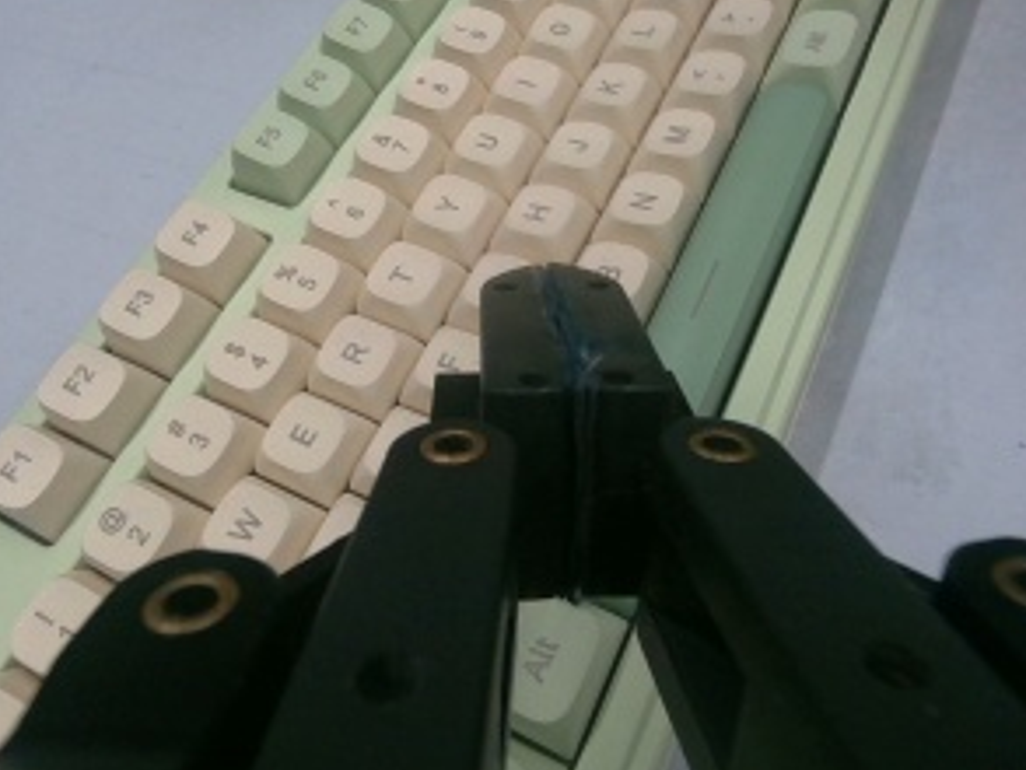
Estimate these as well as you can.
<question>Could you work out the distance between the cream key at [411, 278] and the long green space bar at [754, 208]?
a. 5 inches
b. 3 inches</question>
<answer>b. 3 inches</answer>
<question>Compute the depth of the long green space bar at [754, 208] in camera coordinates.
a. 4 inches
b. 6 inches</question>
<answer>b. 6 inches</answer>
